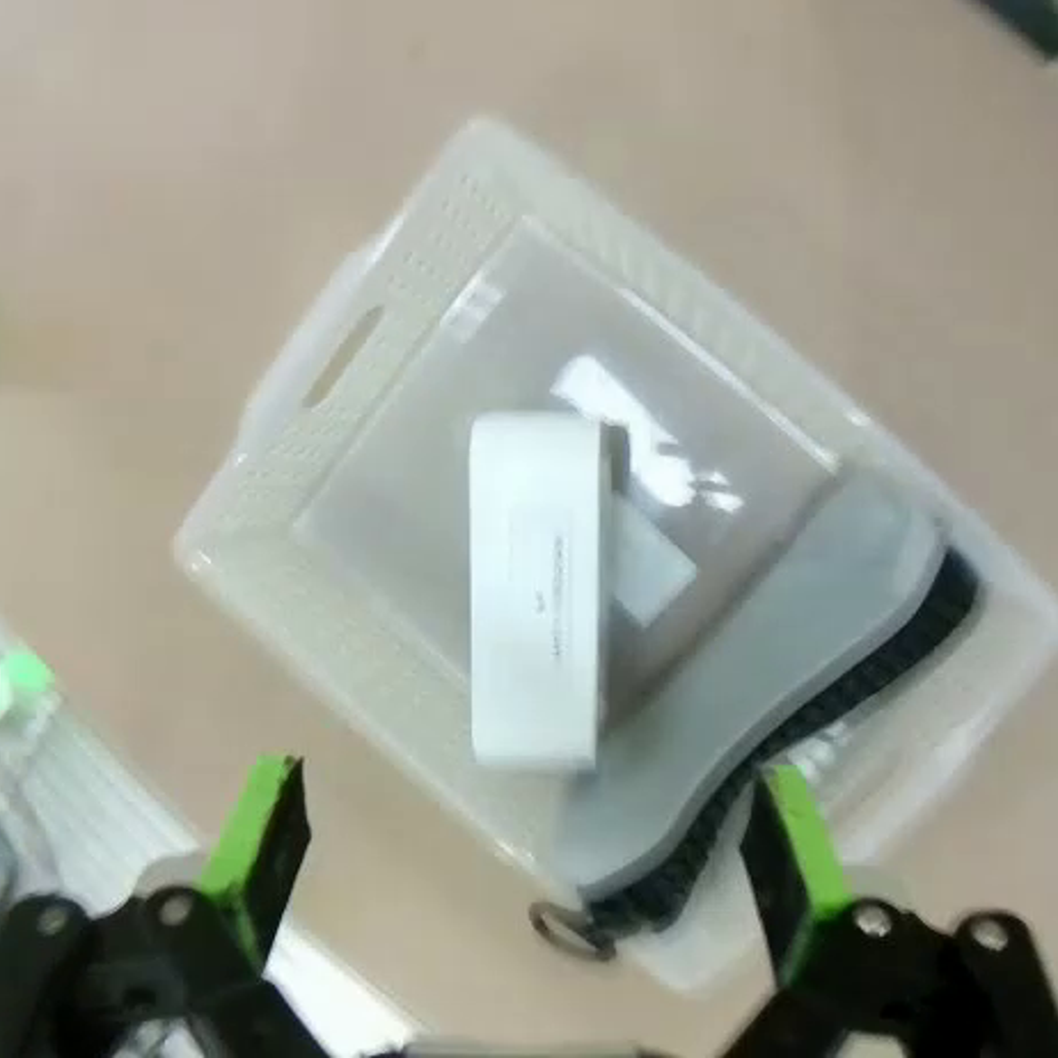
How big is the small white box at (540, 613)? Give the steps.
True size ≈ 13.5 cm
Edge pixels: (540, 413), (540, 768)
Size in the image = 768 − 413 = 355 px
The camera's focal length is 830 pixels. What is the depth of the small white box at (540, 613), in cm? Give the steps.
Depth = focal length × true size / size in the image = 830 × 13.5 / 355 = 31.6 cm
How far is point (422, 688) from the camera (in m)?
0.372
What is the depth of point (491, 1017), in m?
0.408
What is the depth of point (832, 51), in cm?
31.4
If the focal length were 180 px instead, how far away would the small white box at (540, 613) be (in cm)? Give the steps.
Depth = focal length × true size / size in the image = 180 × 13.5 / 355 = 6.8 cm
